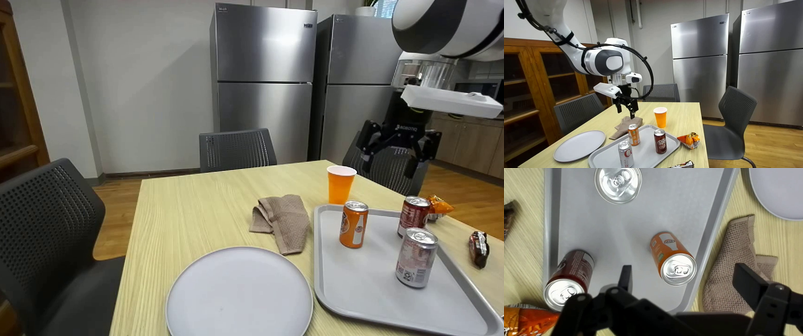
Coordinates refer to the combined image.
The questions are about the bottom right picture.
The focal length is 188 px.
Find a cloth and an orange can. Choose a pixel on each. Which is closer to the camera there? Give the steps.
Cloth: at (724, 272), depth ≈ 37.0 cm
Orange can: at (666, 249), depth ≈ 28.3 cm
Depths: 28.3 < 37.0
Answer: orange can
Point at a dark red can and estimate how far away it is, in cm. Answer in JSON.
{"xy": [573, 269], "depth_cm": 27.8}
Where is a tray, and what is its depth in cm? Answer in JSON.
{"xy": [627, 229], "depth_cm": 34.7}
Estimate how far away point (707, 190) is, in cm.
34.0
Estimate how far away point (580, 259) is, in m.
0.310
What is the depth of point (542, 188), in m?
0.304
